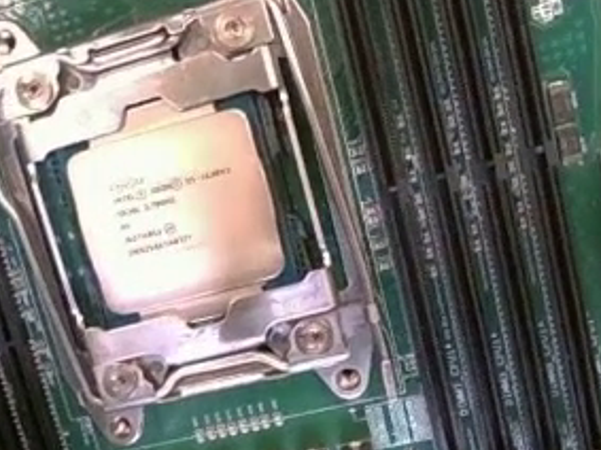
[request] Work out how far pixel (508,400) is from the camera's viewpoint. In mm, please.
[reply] 195 mm
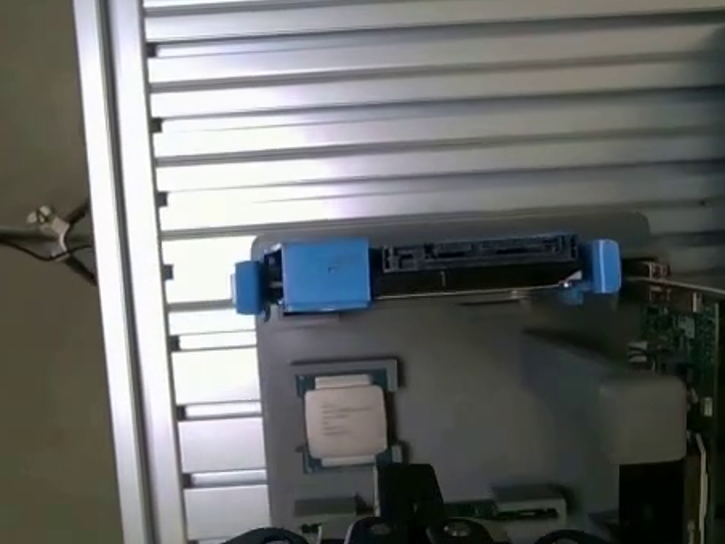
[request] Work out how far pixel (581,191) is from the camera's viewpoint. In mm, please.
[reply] 345 mm
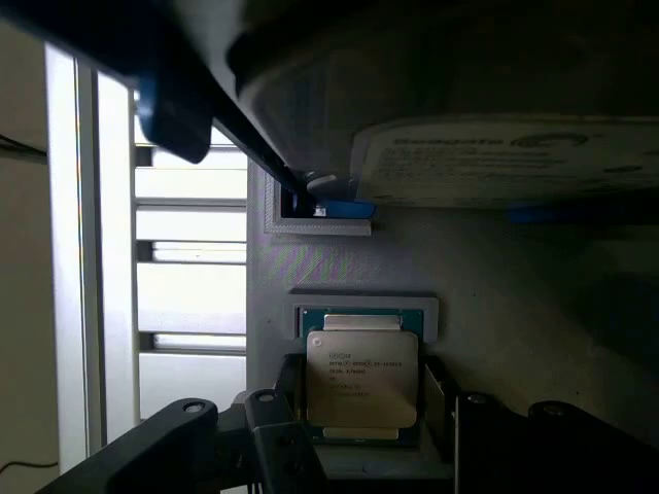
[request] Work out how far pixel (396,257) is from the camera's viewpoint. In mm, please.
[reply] 158 mm
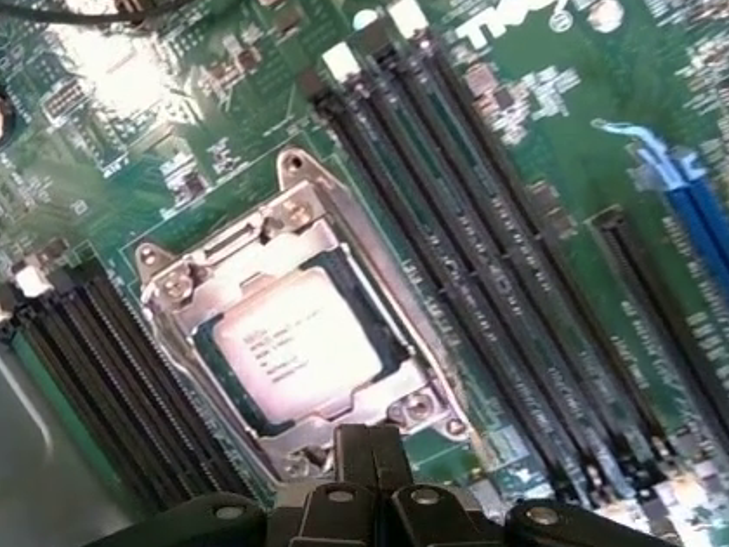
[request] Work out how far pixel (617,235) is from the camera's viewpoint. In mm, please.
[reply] 190 mm
